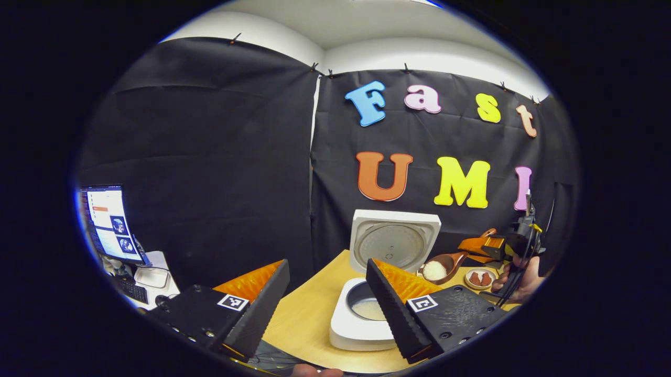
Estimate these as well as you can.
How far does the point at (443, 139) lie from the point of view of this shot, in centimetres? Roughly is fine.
73
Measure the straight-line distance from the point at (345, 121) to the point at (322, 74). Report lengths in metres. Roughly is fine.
0.51
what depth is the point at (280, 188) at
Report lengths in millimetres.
878
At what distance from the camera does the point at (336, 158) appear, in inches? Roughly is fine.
39
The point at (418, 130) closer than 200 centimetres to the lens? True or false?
True
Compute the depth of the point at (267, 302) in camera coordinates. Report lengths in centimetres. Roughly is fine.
8
